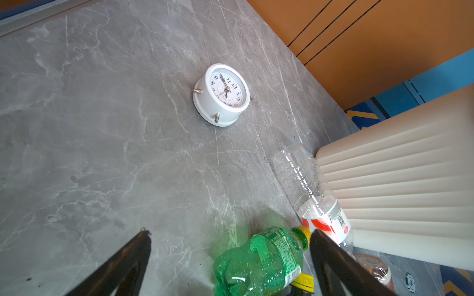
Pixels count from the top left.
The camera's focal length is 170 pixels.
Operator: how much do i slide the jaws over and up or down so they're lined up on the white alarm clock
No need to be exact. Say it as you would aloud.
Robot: Left: one centimetre and up: four centimetres.
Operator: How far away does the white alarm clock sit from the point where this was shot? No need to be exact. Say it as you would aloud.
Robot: Twenty-five centimetres.
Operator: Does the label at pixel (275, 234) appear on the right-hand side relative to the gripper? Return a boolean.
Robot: True
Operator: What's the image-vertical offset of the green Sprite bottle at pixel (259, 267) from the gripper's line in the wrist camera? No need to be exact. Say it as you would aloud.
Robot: Down: eleven centimetres.
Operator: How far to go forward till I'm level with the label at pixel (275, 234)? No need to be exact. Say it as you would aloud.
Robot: Nine centimetres.
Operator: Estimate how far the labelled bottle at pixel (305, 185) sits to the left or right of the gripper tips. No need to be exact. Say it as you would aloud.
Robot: Right: twelve centimetres.
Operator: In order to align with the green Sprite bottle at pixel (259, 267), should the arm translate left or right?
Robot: Right.
